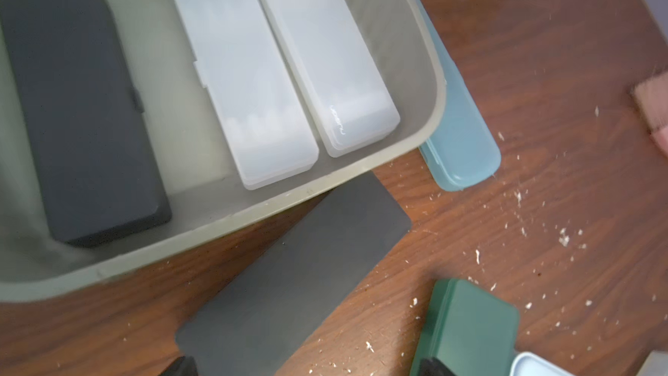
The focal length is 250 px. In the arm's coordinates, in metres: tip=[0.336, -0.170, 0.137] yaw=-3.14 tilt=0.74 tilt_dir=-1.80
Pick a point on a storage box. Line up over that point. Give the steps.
Storage box: pixel (5, 262)
Spot straight below the gripper: (276, 313)
Gap right in the image ≈ -0.161 m
Gap up in the image ≈ 0.034 m
Image right, in the arm's axes = (cos(yaw), sin(yaw)) = (cos(-3.14), sin(-3.14)) = (-1.000, -0.002)
Image up, in the arm's axes = (-sin(yaw), cos(yaw)) = (0.002, -1.000)
Move = gap right × image right + gap up × image up = -0.161 × (-1.000, -0.002) + 0.034 × (0.002, -1.000) = (0.161, -0.034) m
Goal = tip + move = (0.336, -0.170) + (0.161, -0.034) = (0.497, -0.204) m
Distance to move = √(0.161² + (-0.034)²) = 0.165 m
Lined up already (within 0.02 m)? 0.165 ≥ 0.02, so no
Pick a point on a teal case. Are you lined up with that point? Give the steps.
Teal case: pixel (461, 154)
Spot straight below the gripper: (276, 313)
Gap right in the image ≈ 0.179 m
Gap up in the image ≈ 0.139 m
Image right, in the arm's axes = (cos(yaw), sin(yaw)) = (cos(-3.14), sin(-3.14)) = (-1.000, -0.002)
Image up, in the arm's axes = (-sin(yaw), cos(yaw)) = (0.002, -1.000)
Move = gap right × image right + gap up × image up = 0.179 × (-1.000, -0.002) + 0.139 × (0.002, -1.000) = (-0.179, -0.139) m
Goal = tip + move = (0.336, -0.170) + (-0.179, -0.139) = (0.157, -0.309) m
Distance to move = √((-0.179)² + (-0.139)²) = 0.227 m
Lined up (within 0.02 m)? 0.227 ≥ 0.02, so no
